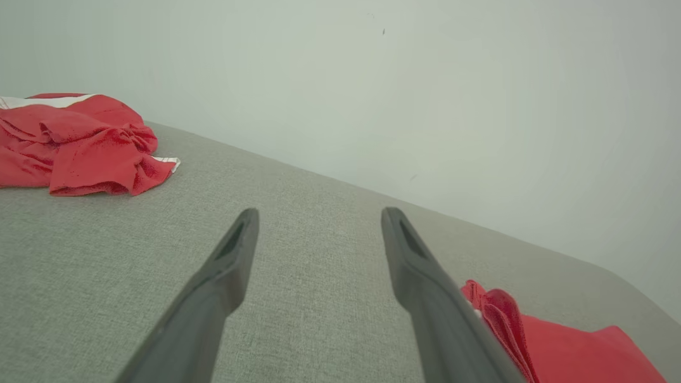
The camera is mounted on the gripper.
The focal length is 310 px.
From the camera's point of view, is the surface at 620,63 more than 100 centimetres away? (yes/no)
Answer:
no
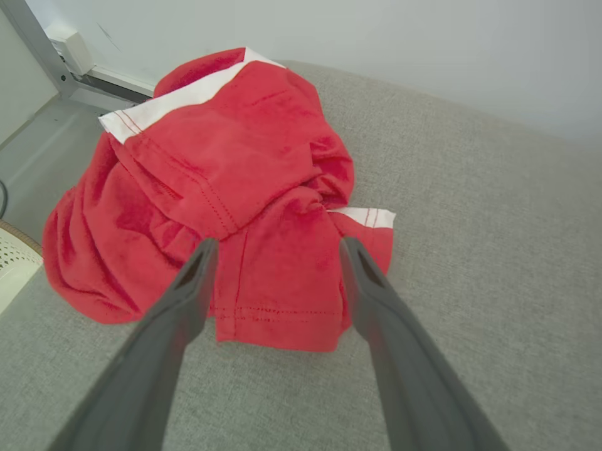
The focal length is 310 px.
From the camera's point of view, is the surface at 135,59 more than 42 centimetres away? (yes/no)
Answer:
yes
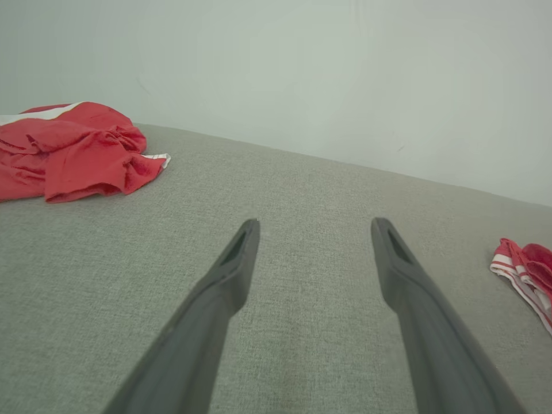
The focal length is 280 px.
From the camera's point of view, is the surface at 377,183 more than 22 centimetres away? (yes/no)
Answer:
yes
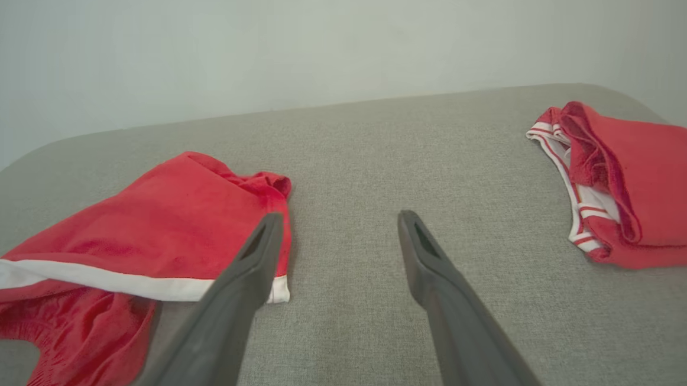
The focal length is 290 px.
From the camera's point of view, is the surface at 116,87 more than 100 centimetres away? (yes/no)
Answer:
no
